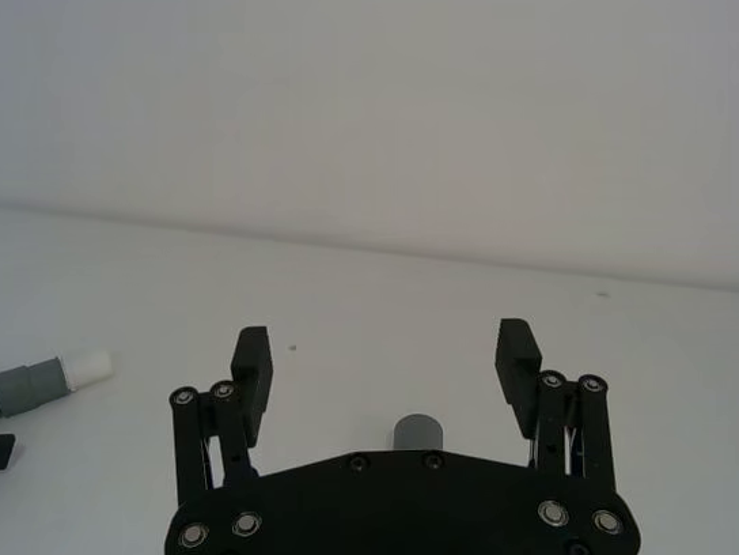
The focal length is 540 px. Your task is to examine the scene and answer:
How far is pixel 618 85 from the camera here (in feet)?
1.245

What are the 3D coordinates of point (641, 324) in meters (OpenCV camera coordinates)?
(0.211, 0.036, 0.413)

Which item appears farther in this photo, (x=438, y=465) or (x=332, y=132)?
(x=332, y=132)

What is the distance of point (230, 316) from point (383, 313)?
0.116 m

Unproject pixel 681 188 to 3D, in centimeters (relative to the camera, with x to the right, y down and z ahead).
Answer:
(24.3, -6.9, 41.5)

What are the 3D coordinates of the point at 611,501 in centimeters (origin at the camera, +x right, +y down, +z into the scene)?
(4.8, 4.5, 10.7)

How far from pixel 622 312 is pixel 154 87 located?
1.398 feet

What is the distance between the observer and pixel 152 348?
368 millimetres

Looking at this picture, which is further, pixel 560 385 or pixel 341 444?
pixel 341 444

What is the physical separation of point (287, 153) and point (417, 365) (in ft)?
0.705

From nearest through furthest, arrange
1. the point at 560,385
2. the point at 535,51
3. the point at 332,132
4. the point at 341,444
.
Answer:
the point at 560,385
the point at 341,444
the point at 535,51
the point at 332,132

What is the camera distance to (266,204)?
1.600 feet

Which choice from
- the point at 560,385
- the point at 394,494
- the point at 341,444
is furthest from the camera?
the point at 341,444

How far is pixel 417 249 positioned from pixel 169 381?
9.56 inches

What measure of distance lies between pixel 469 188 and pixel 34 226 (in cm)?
40.2

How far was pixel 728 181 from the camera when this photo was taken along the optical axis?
0.406m

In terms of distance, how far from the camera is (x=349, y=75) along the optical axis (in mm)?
408

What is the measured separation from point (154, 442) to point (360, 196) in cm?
25.9

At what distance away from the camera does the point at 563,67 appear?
379 millimetres

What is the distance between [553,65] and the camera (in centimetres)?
37.9

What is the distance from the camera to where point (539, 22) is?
0.365 m

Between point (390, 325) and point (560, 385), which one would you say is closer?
point (560, 385)

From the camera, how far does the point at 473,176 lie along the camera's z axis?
43.8 cm
